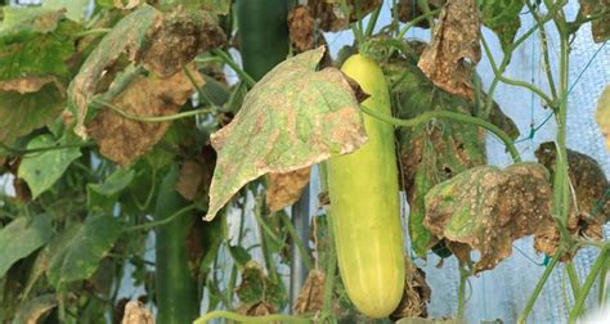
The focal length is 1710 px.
The green leaf at column 286, row 126 vs the diseased leaf at column 431, row 140, which is nearer the lens?
=> the green leaf
What's the range from the camera to the brown dried leaf at column 490, row 208?
=> 1.52 meters
Which one is closer up, the spot at column 117, row 135 or the plant stem at column 449, row 117?
=> the plant stem at column 449, row 117
how much deeper in the frame is the cucumber at column 369, row 206 than the spot at column 305, row 126
=> 0.21 meters
